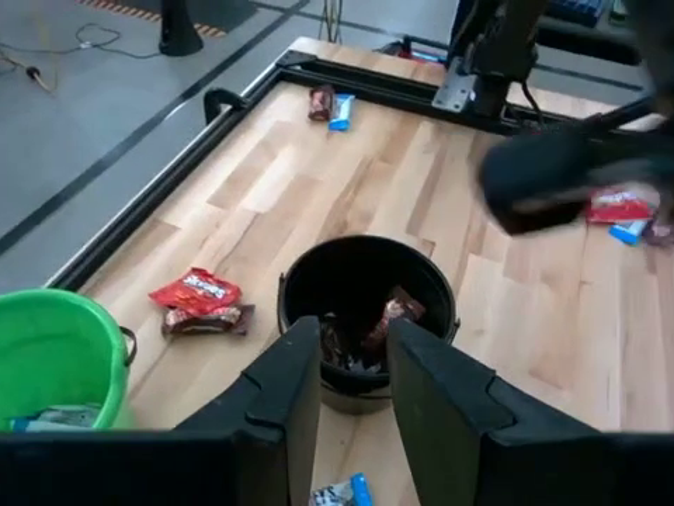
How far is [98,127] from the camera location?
7.056ft

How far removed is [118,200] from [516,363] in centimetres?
174.9

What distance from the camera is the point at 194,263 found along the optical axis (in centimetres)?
54.6

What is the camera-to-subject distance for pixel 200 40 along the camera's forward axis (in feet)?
8.940

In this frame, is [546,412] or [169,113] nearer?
[546,412]

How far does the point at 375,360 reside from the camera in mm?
458

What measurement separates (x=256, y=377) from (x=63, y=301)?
340mm

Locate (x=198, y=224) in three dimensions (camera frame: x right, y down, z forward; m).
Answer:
(-0.182, -0.038, 0.589)

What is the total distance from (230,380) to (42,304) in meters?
0.185

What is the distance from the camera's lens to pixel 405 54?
5.948ft

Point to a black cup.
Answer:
(346, 359)

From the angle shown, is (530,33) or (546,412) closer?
(546,412)

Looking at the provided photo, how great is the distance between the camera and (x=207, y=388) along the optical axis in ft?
1.454

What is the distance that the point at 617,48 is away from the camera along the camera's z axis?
0.910 m

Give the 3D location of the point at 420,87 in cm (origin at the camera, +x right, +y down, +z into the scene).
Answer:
(14.7, -29.4, 81.9)

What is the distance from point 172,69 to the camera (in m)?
2.547

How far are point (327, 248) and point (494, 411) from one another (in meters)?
0.363

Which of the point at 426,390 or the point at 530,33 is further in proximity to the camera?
the point at 530,33
